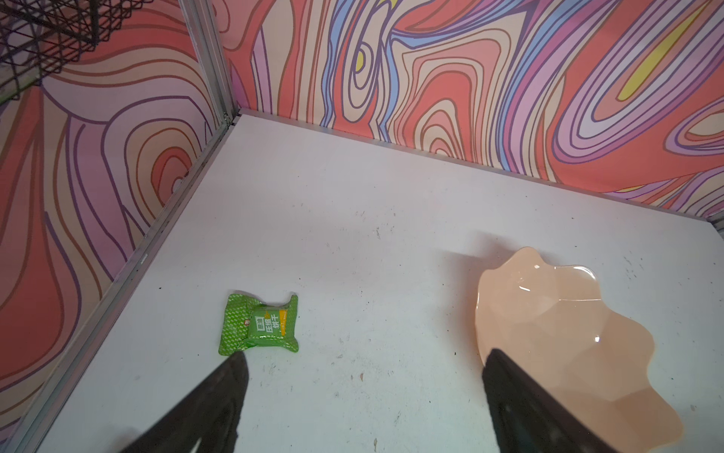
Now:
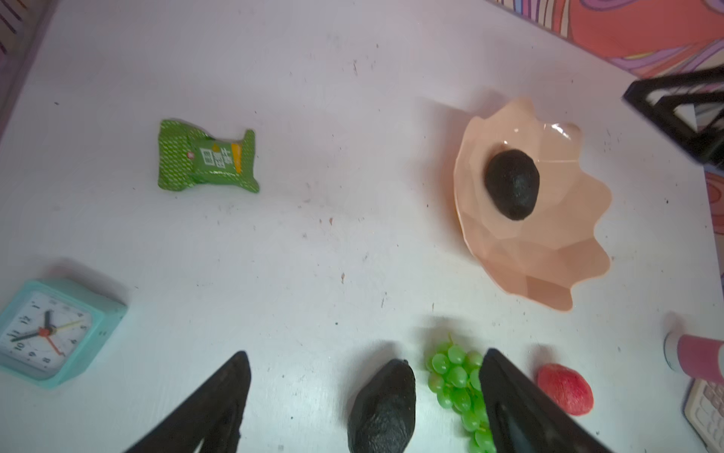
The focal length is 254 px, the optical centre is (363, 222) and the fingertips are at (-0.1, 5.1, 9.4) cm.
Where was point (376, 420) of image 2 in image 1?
out of view
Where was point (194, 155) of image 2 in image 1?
[250, 322]
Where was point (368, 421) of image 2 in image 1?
out of view
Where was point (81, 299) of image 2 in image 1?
out of view
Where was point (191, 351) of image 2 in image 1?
out of view
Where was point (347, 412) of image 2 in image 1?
out of view
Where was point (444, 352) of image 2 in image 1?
out of view
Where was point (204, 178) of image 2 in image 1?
[255, 342]
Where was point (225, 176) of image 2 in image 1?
[271, 339]
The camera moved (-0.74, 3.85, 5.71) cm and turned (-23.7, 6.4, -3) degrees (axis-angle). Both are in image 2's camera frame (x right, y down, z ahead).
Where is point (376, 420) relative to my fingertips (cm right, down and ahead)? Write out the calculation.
In image 1: out of view, so can't triangulate
Depth: about 23.4 cm
Right of the camera: about 1.1 cm
Down from the camera: about 17.1 cm
From the fingertips = (right, down, depth) - fingertips = (1.1, 17.1, 23.4) - (-0.1, 5.1, 9.4) = (1.2, 12.0, 14.0) cm
Would the fingertips close on that exact spot? no
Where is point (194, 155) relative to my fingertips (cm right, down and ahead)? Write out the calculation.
In image 1: (250, 322)
Lens distortion: small, but non-square pixels can throw off triangulation
Depth: about 25.4 cm
Right of the camera: about -17.0 cm
Down from the camera: about -6.3 cm
From the fingertips = (right, down, depth) - fingertips = (-17.0, -6.3, 25.4) - (-0.1, 5.1, 9.4) = (-16.9, -11.4, 16.0) cm
Would the fingertips close on that exact spot? no
